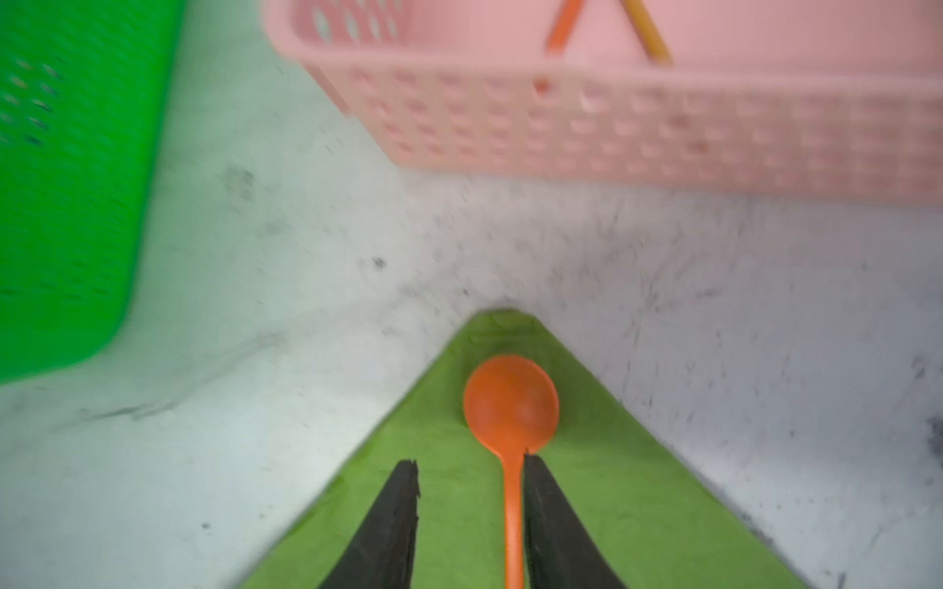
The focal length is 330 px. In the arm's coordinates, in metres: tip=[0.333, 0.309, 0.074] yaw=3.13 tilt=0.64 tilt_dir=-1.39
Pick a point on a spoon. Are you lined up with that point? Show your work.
Spoon: at (512, 403)
Spot straight below the gripper: (480, 427)
Offset right in the image ≈ 0.014 m
Offset up in the image ≈ 0.010 m
Image right, in the arm's axes = (cos(yaw), sin(yaw)) = (cos(3.13), sin(3.13)) = (-1.000, 0.012)
Image up, in the arm's axes = (-sin(yaw), cos(yaw)) = (-0.012, -1.000)
Move = offset right × image right + offset up × image up = 0.014 × (-1.000, 0.012) + 0.010 × (-0.012, -1.000) = (-0.014, -0.010) m
Goal = tip + move = (0.333, 0.309) + (-0.014, -0.010) = (0.319, 0.299) m
Distance to move = √((-0.014)² + (-0.010)²) = 0.017 m
Lined up (within 0.02 m)? 0.017 < 0.02, so yes
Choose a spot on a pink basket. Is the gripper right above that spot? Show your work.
Pink basket: at (797, 101)
Spot straight below the gripper: (480, 427)
Offset right in the image ≈ 0.093 m
Offset up in the image ≈ 0.095 m
Image right, in the arm's axes = (cos(yaw), sin(yaw)) = (cos(3.13), sin(3.13)) = (-1.000, 0.012)
Image up, in the arm's axes = (-sin(yaw), cos(yaw)) = (-0.012, -1.000)
Move = offset right × image right + offset up × image up = 0.093 × (-1.000, 0.012) + 0.095 × (-0.012, -1.000) = (-0.094, -0.094) m
Goal = tip + move = (0.333, 0.309) + (-0.094, -0.094) = (0.239, 0.215) m
Distance to move = √((-0.094)² + (-0.094)²) = 0.133 m
Lined up (within 0.02 m)? 0.133 ≥ 0.02, so no
